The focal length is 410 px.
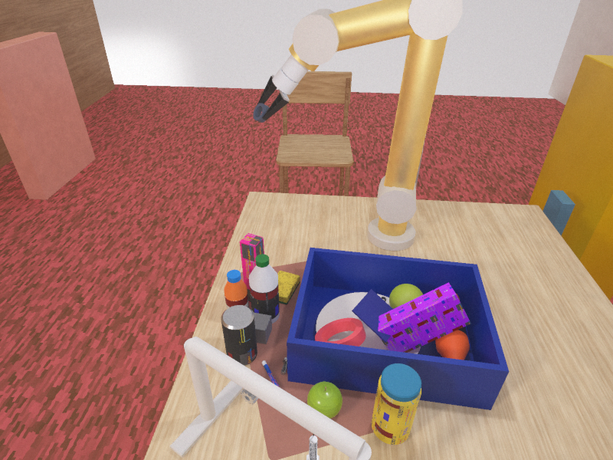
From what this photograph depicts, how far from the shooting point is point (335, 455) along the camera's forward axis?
0.713m

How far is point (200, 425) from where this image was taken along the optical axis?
0.742 metres

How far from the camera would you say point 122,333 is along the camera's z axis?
6.054ft

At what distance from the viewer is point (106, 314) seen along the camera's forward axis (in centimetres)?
193.6

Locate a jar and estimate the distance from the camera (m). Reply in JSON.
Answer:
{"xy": [396, 403], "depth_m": 0.656}

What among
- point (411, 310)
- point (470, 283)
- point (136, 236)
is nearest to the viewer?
point (411, 310)

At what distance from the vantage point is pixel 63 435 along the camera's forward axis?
1.457 m

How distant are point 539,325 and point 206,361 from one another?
2.578 feet

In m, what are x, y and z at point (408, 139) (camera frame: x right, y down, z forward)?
(0.259, -0.229, 1.025)

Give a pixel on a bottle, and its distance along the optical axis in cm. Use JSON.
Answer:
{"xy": [264, 288], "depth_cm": 89.0}

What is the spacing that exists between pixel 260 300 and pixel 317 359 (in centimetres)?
20.3

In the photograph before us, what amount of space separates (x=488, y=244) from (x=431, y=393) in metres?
0.602

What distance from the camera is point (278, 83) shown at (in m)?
1.037

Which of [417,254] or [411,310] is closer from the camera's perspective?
[411,310]

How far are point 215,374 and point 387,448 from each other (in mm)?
366

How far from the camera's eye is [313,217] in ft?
4.401

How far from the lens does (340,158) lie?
232.0 cm

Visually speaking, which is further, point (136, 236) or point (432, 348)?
point (136, 236)

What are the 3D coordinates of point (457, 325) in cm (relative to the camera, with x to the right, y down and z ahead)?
(31.0, 19.5, 83.1)
